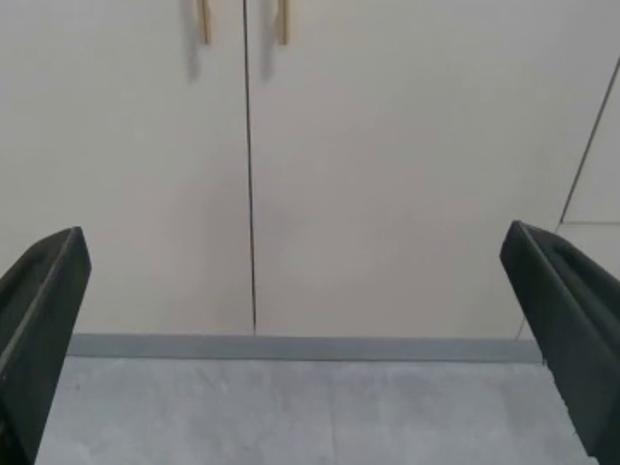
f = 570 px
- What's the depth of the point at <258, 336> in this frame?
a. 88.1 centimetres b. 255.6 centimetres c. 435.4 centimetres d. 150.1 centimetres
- a
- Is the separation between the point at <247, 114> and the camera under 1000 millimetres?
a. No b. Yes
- b
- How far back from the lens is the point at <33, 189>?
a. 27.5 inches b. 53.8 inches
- a
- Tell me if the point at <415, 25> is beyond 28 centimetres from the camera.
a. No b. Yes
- b
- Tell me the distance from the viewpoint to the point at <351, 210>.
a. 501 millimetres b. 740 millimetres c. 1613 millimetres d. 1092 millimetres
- b
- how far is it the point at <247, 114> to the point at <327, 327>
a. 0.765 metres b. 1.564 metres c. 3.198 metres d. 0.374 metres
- d
